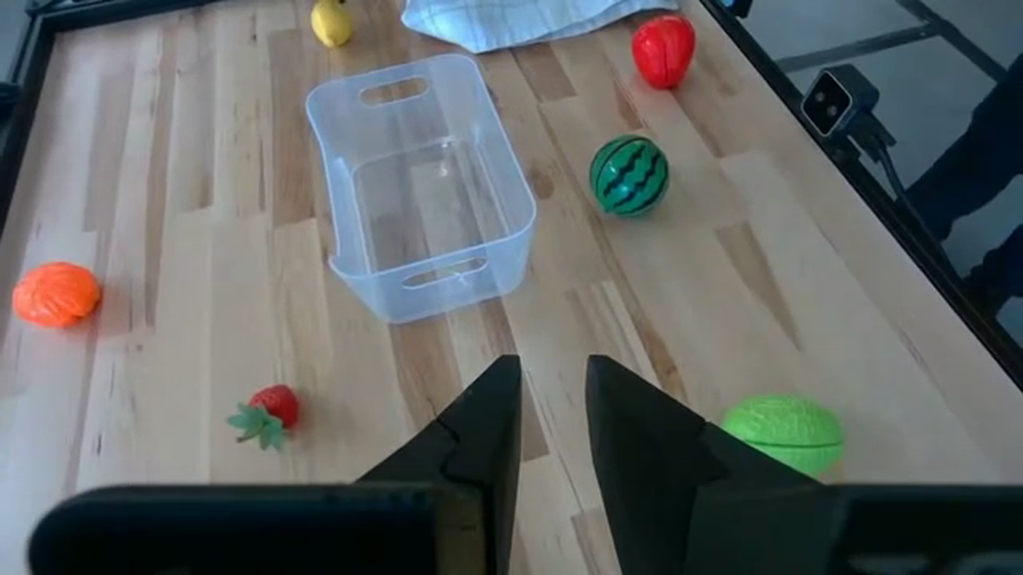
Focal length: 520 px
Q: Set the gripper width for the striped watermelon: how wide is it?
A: 59 mm
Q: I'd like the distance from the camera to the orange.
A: 386 mm
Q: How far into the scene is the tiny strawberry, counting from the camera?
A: 334 mm
